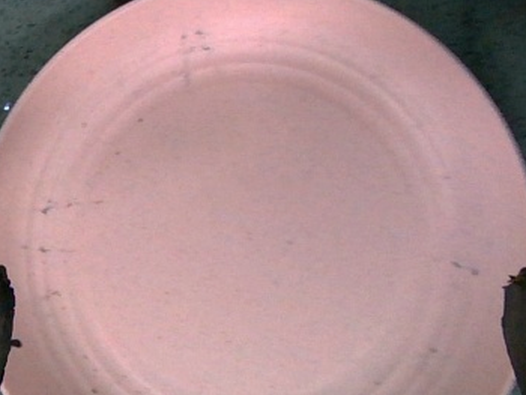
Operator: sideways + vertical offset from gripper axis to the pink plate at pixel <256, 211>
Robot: It's 1.5 centimetres to the right and 7.8 centimetres down.
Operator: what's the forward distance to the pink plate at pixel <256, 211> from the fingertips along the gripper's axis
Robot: Approx. 13.7 centimetres.
